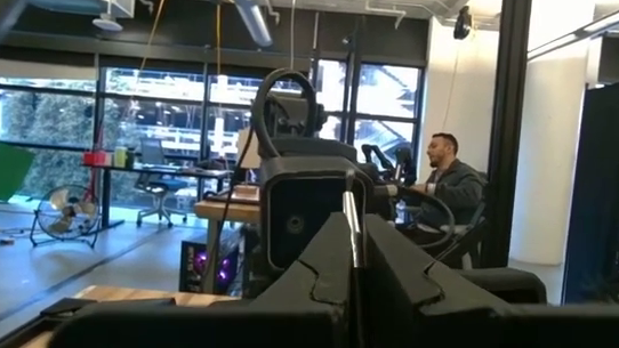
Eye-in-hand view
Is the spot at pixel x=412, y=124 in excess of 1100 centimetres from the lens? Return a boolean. False
